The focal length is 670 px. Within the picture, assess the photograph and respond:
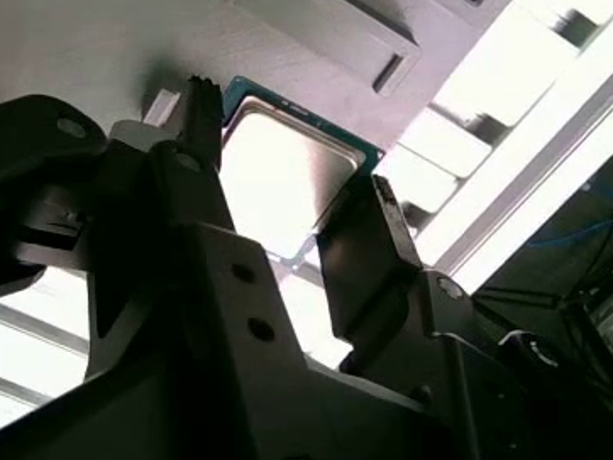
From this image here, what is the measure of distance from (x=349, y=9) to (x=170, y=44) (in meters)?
0.053

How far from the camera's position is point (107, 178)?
0.109 m

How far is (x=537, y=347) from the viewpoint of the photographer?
0.119 meters

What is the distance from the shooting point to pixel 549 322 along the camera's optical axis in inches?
53.29

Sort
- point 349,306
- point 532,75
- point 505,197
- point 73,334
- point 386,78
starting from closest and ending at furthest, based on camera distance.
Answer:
point 349,306 < point 386,78 < point 532,75 < point 505,197 < point 73,334

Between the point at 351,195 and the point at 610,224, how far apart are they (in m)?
1.327

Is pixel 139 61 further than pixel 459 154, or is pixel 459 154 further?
pixel 459 154

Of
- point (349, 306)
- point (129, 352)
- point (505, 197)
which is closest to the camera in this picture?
point (129, 352)

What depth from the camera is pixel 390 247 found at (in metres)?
0.138

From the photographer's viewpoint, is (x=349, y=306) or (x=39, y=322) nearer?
(x=349, y=306)

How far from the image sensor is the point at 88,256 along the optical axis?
0.367 ft

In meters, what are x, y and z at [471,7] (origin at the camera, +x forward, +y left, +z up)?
(0.171, -0.041, 0.056)

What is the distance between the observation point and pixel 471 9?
17.2cm

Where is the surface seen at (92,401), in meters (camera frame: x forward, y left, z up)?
(0.069, 0.023, -0.018)

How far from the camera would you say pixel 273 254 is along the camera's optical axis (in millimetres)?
160

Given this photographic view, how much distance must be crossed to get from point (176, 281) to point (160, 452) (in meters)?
0.025

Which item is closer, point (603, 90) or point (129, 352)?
point (129, 352)

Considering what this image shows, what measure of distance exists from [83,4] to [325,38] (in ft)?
0.230

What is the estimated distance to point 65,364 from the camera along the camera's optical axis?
0.275 metres

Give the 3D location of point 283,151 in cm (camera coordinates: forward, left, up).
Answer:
(14.4, 0.5, 1.7)

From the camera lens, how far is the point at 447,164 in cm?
23.6

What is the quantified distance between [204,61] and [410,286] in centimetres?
10.4
